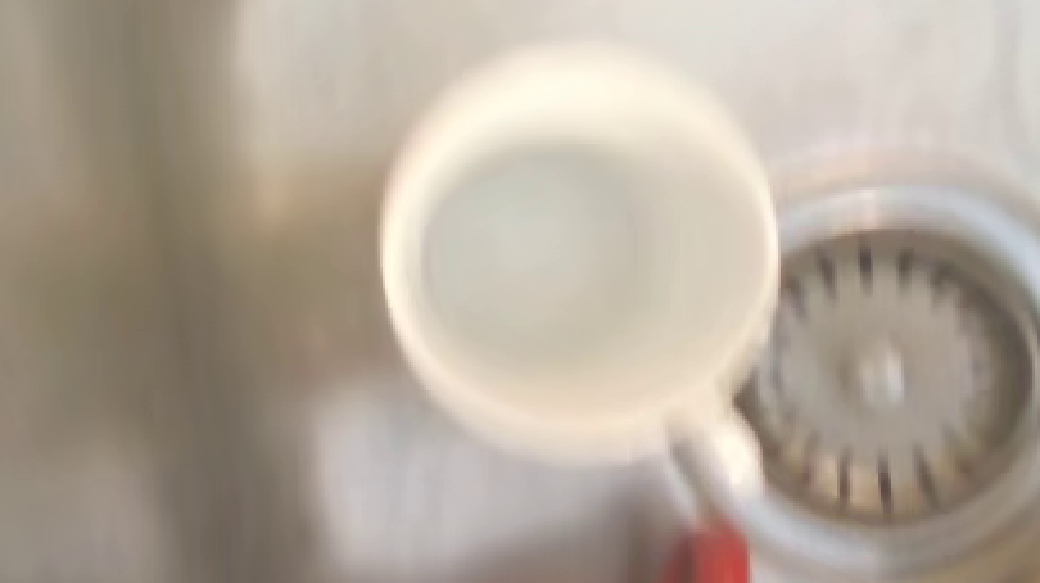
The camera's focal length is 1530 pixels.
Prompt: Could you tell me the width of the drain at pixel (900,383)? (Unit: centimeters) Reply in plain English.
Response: The span of the drain at pixel (900,383) from edge to edge is 8 centimeters.

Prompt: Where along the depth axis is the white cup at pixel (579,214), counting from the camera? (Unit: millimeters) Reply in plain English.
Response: The distance between the lens and the white cup at pixel (579,214) is 393 millimeters.

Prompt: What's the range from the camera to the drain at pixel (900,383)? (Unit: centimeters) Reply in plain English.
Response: The range from the camera to the drain at pixel (900,383) is 43 centimeters.

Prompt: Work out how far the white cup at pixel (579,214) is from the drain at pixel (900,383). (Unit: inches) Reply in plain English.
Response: Between the white cup at pixel (579,214) and the drain at pixel (900,383), the distance is 4 inches.

